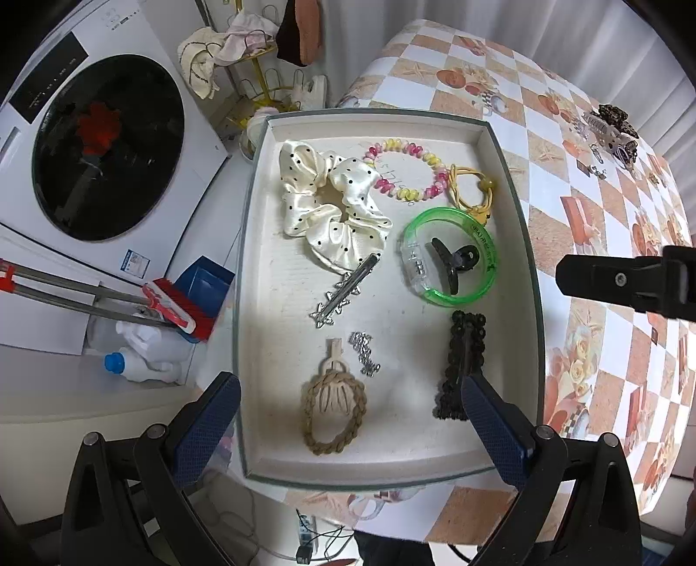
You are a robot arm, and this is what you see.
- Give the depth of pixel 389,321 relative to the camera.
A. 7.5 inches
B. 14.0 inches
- A
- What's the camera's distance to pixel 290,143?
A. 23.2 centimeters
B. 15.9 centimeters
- B
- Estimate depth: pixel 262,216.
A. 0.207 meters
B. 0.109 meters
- A
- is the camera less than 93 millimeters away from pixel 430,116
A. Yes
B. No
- B
